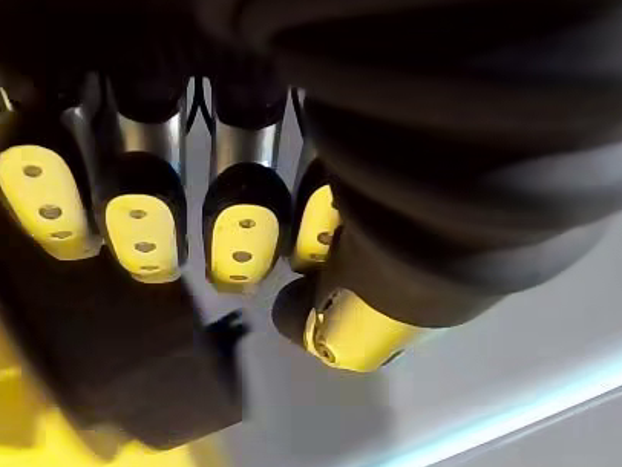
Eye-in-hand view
Q: So how far away from us is the spot at pixel (109, 103) in this picture, in cm? Tell me briefly.
A: Approximately 9.8cm.
Q: How far is the spot at pixel (362, 117) to the spot at pixel (310, 339), in cm? Tell me briefly.
A: Straight line: 6.9cm.
Q: Compared with the spot at pixel (126, 137), is the spot at pixel (362, 117) closer to the camera?
A: yep
Q: Roughly how far is the spot at pixel (619, 199) from the spot at pixel (126, 137) in the actual scene, in cm? Answer in a sentence.
A: That's roughly 9.0cm.
Q: Looking at this photo, what's the depth of the spot at pixel (310, 339), in cm? Answer in a sentence.
A: It's roughly 11.8cm from the lens.
Q: Compare the depth of the spot at pixel (103, 382) and the spot at pixel (144, 207). Which is farther? Answer in a sentence.
A: My answer is the spot at pixel (103, 382).
